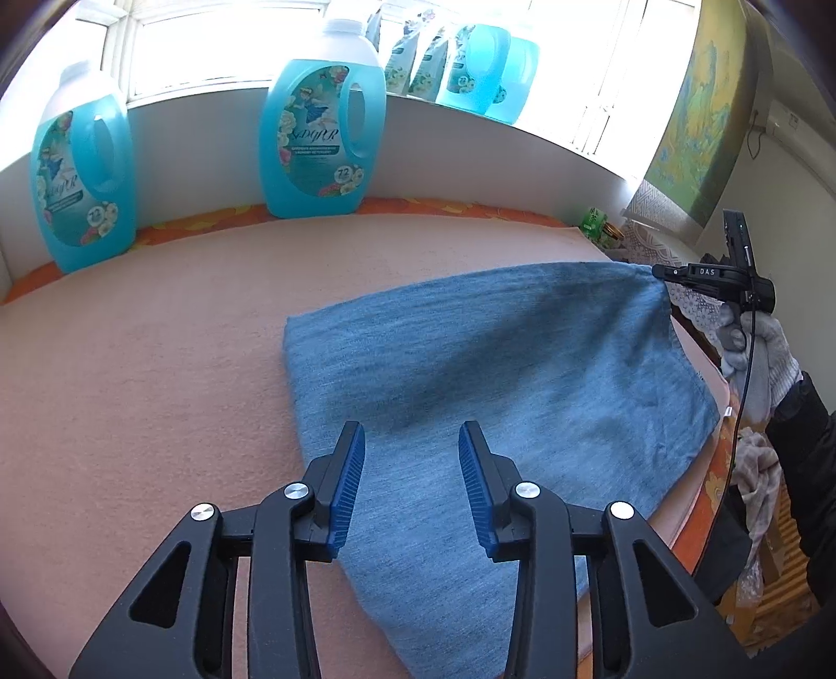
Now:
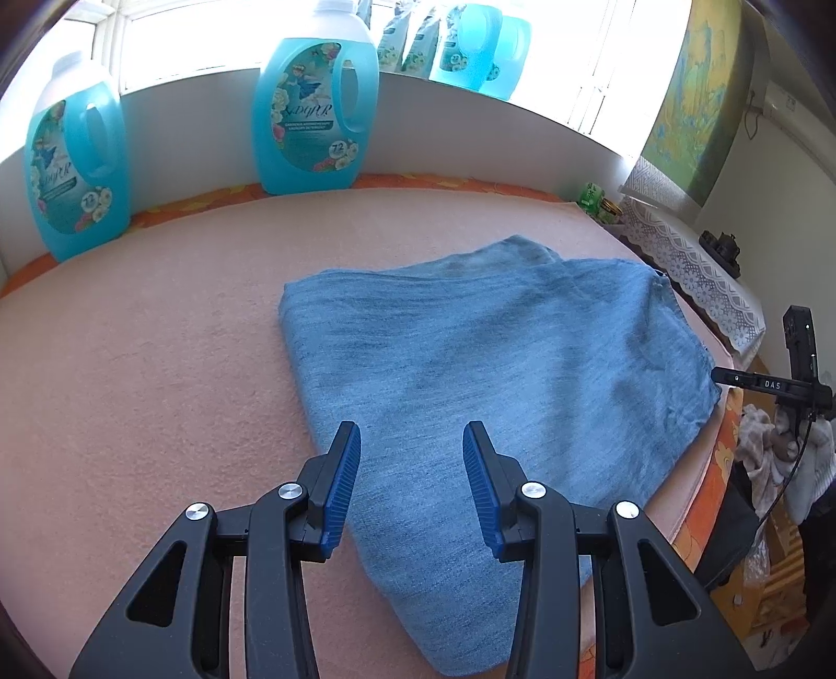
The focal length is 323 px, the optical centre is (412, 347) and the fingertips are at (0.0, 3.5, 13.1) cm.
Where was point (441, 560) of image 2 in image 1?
[423, 596]
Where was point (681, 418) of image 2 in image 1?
[671, 453]
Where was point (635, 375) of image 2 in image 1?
[626, 414]
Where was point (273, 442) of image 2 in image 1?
[277, 476]
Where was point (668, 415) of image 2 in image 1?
[658, 451]
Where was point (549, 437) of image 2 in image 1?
[537, 474]
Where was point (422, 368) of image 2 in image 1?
[414, 401]
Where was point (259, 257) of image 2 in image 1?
[263, 286]
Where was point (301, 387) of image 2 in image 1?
[301, 424]
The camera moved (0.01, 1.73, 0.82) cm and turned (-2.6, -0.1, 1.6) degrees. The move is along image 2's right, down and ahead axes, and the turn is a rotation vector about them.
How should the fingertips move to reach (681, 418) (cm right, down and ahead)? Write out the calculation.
In image 1: (671, 453)
Lens distortion: too large to triangulate
Estimated depth ≈ 21.1 cm
Right of the camera ≈ 24.3 cm
Down from the camera ≈ 6.4 cm
Offset = (right, down, depth) − fingertips = (24.3, 6.4, 21.1) − (0.0, 3.5, 13.1) = (24.3, 2.9, 8.0) cm
Between the fingers? no
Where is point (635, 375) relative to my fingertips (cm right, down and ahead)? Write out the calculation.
In image 1: (626, 414)
Lens distortion: too large to triangulate
Estimated depth ≈ 23.1 cm
Right of the camera ≈ 19.4 cm
Down from the camera ≈ 2.4 cm
Offset = (right, down, depth) − fingertips = (19.4, 2.4, 23.1) − (0.0, 3.5, 13.1) = (19.4, -1.1, 10.0) cm
Between the fingers? no
